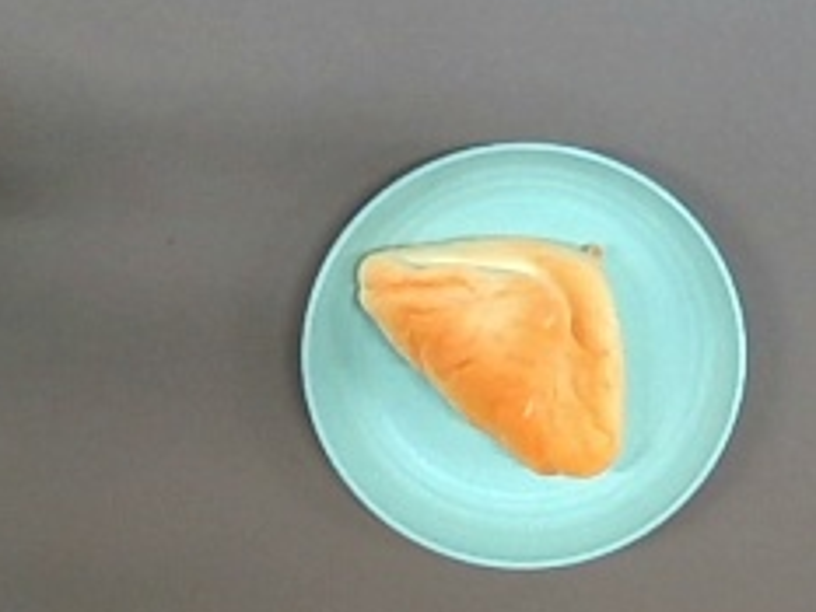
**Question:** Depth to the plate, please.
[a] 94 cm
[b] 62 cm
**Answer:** [b]

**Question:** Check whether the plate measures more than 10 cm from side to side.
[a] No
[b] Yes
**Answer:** [b]

